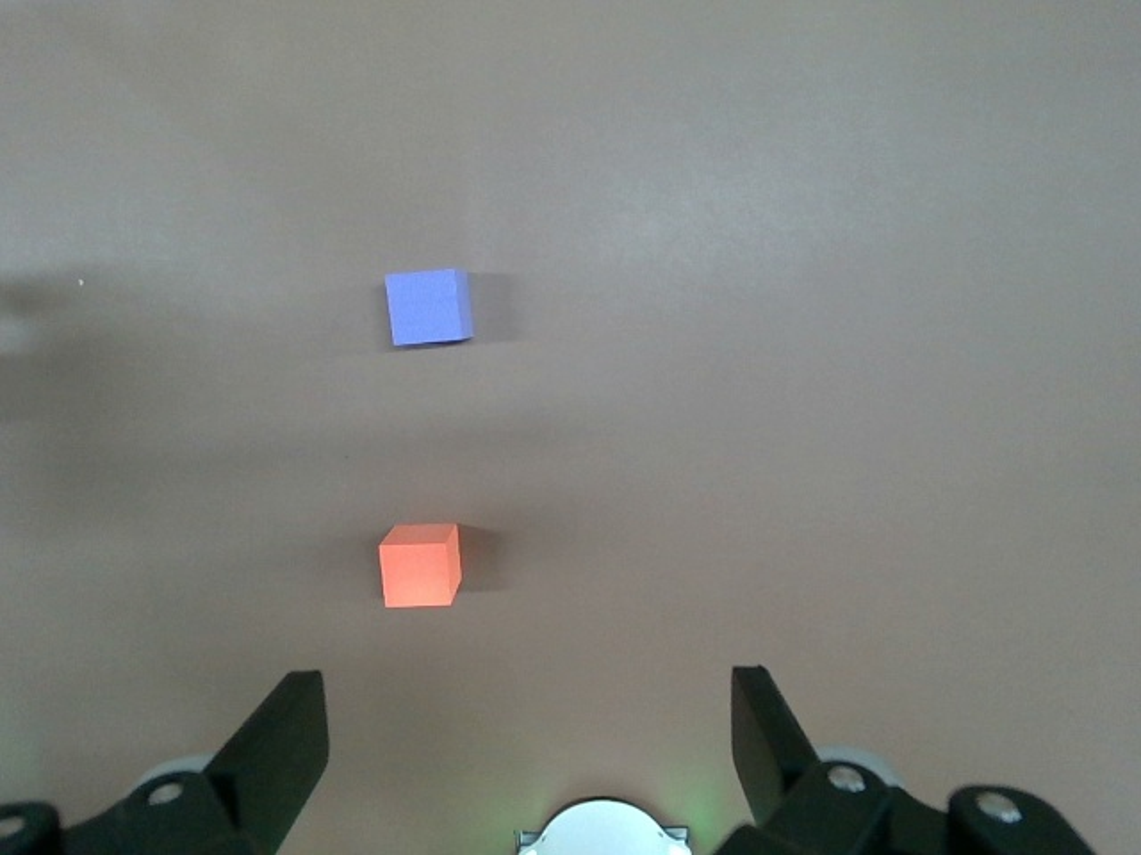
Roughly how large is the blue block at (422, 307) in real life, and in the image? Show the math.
Real span ≈ 6.9 cm
Endpoints: (389, 310), (469, 304)
Span in pixels = √((469 - 389)² + (310 - 304)²) = 80 px
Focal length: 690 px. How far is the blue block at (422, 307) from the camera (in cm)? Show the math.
Distance = focal length · real span / span in pixels = 690 · 6.9 / 80 = 59.5 cm
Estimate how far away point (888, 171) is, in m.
0.609
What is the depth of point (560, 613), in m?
0.702
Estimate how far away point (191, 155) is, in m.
0.625
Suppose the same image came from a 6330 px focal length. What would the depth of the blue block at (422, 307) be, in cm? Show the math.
Distance = focal length · real span / span in pixels = 6330 · 6.9 / 80 = 546.0 cm
